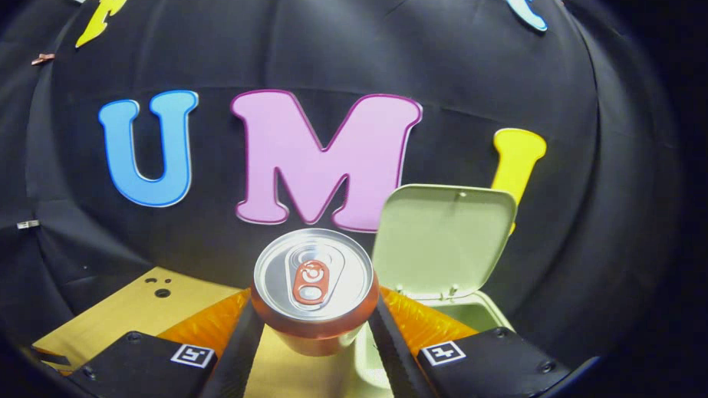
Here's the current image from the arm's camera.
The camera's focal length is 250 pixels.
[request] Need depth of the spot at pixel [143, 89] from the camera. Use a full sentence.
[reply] The camera is separated from the spot at pixel [143, 89] by 33.1 cm.
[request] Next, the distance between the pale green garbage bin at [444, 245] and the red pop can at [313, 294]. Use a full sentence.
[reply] Going straight from the pale green garbage bin at [444, 245] to the red pop can at [313, 294] covers 25.1 cm.
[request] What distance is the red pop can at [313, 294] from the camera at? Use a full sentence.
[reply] The scene depth at the red pop can at [313, 294] is 9.6 cm.
